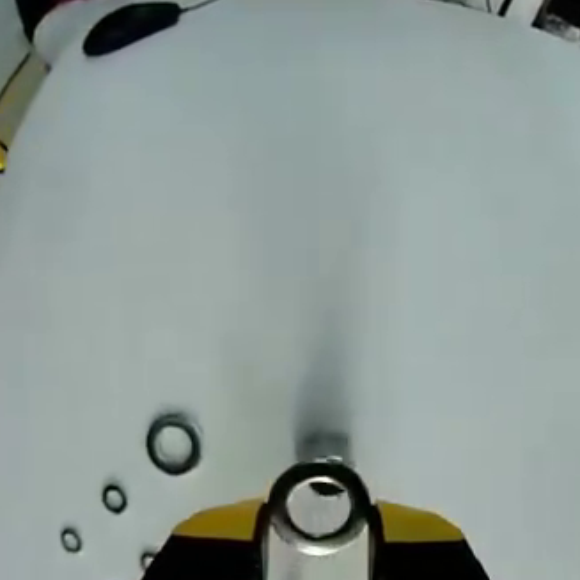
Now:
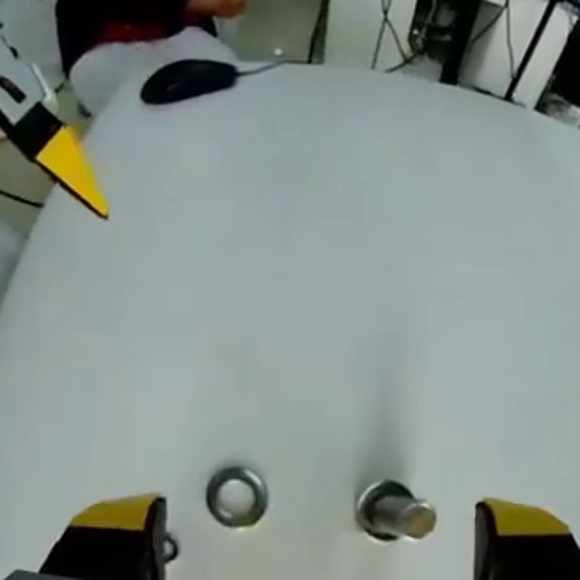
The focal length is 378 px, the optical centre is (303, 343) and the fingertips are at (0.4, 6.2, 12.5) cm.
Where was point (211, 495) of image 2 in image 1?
[151, 443]
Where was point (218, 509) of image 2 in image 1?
[157, 456]
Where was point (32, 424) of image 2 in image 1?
out of view
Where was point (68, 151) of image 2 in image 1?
out of view
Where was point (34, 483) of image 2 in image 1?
[5, 452]
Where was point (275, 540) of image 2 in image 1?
[215, 485]
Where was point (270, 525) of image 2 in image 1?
[208, 471]
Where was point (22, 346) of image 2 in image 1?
out of view
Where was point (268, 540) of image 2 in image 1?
[207, 485]
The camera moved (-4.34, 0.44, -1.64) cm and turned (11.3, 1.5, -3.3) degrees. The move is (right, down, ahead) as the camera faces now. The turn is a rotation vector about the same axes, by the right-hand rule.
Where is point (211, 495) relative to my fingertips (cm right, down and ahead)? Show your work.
Match in image 1: (151, 443)
Lens distortion: too large to triangulate
Depth ≈ 20.1 cm
Right of the camera ≈ -5.3 cm
Down from the camera ≈ 8.8 cm
From the fingertips = (right, down, depth) - fingertips = (-5.3, 8.8, 20.1) - (0.4, 6.2, 12.5) = (-5.7, 2.6, 7.6) cm
Is that point where the fingertips would close? no
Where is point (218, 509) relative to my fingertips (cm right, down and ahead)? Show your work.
Match in image 1: (157, 456)
Lens distortion: large, but it mostly cancels out here
With the camera's turn undone = (157, 456) rotated by (-11.3, -1.5, 3.3) degrees = (124, 535)
Parallax in x = 124 - 218 = -94 px
Pixels from centre = 124 - 303 = -179 px
Depth = (focal length × move right - pixels from centre × move ahead) / parallax = (378 × (-4.34) - (-179) × (-1.64)) / (-94) = (-1640.52 - 293.56) / (-94) = -1934.08 / (-94) = 20.6 cm
Right of the camera ≈ -5.1 cm
Down from the camera ≈ 9.9 cm
From the fingertips = (right, down, depth) - fingertips = (-5.1, 9.9, 20.6) - (0.4, 6.2, 12.5) = (-5.5, 3.7, 8.1) cm
Is that point where the fingertips would close? no
